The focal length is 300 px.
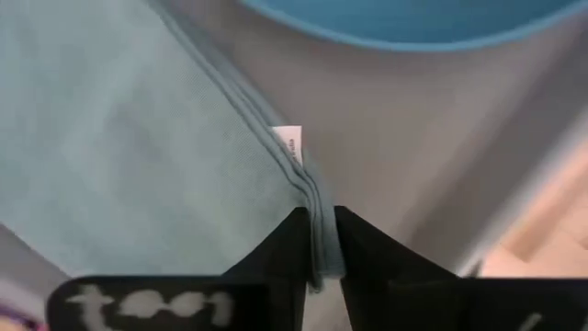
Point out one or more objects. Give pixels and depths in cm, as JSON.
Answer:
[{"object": "small white label", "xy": [290, 145], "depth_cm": 13.8}]

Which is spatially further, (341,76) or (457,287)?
(341,76)

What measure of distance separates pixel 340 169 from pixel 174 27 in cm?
9.8

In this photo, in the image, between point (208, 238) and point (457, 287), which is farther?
point (208, 238)

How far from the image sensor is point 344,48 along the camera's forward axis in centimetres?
13.5

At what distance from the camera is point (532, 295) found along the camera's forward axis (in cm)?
3.6

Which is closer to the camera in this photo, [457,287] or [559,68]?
[457,287]

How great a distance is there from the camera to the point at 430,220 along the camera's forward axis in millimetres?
154

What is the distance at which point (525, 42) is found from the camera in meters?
0.138

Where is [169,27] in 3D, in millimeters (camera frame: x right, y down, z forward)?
(-55, -62, 129)

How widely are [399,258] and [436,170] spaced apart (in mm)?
100

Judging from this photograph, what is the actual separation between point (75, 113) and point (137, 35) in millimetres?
46

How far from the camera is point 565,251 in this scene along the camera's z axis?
0.162m

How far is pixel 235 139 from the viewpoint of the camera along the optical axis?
0.140 meters

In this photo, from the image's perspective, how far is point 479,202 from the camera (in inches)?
5.61

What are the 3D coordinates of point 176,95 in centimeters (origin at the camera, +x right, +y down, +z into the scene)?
(-5.5, -3.4, 13.6)

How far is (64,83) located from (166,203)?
0.229 ft

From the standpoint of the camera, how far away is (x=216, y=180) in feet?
0.469
